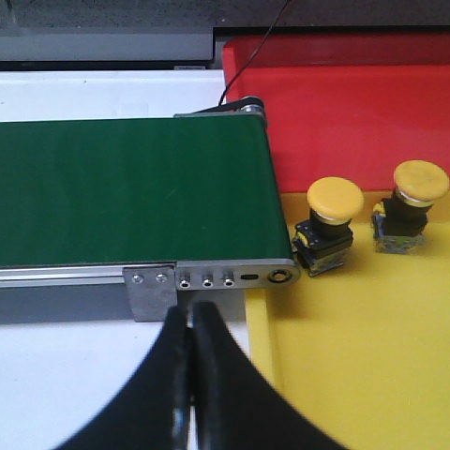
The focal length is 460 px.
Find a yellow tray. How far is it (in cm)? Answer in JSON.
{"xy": [377, 344], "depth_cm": 32.7}
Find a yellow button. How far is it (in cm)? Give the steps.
Pixel: (336, 197)
Opposite edges: (307, 199), (363, 199)
Span in the image = 363 − 307 = 56 px
Actual span ≈ 3.6 cm
Depth = focal length × actual span ÷ span in the image = 460 × 3.6 ÷ 56 = 29.6 cm
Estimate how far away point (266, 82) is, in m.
0.539
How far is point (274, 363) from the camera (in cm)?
29.9
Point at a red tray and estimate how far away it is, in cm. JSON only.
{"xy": [360, 103], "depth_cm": 51.1}
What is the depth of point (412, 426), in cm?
29.1
